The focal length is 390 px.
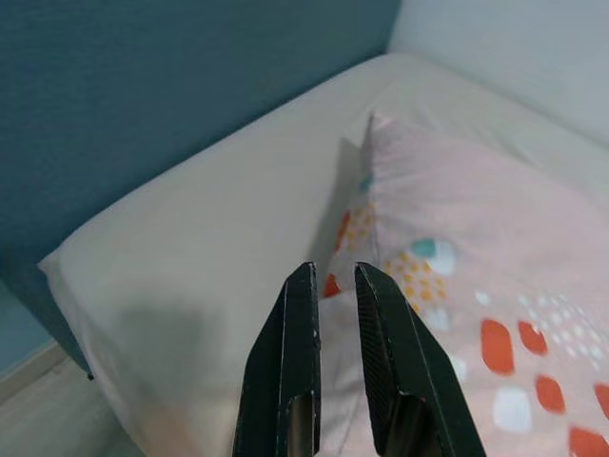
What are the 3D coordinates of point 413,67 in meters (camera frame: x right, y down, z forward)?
(0.248, -0.352, 0.869)

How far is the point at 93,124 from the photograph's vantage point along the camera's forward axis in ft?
1.448

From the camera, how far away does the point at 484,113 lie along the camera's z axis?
80.1cm

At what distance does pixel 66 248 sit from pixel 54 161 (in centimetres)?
10.2

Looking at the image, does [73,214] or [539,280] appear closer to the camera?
[539,280]

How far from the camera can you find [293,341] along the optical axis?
0.250ft

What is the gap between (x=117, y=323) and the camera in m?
0.407

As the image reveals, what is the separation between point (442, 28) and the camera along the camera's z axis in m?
0.846

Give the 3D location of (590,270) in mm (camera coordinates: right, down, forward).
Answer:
(259, 42, 348)

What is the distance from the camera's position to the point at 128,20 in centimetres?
41.1

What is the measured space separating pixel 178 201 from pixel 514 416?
1.432ft

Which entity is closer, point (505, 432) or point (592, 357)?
point (505, 432)

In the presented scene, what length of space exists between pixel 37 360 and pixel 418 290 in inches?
32.93

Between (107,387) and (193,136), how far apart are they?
1.157 feet

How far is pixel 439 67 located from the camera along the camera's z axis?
2.902 ft

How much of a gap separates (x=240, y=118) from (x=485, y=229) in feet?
1.440

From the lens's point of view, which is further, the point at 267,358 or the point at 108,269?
the point at 108,269

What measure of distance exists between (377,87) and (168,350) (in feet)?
2.116

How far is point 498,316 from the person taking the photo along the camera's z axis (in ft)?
0.937

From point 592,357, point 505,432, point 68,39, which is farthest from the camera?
point 68,39

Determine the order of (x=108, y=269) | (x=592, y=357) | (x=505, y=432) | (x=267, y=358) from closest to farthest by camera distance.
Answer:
(x=267, y=358) → (x=505, y=432) → (x=592, y=357) → (x=108, y=269)

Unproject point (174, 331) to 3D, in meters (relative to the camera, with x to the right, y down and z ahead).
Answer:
(-0.135, 0.113, 0.407)

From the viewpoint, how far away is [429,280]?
0.303 metres
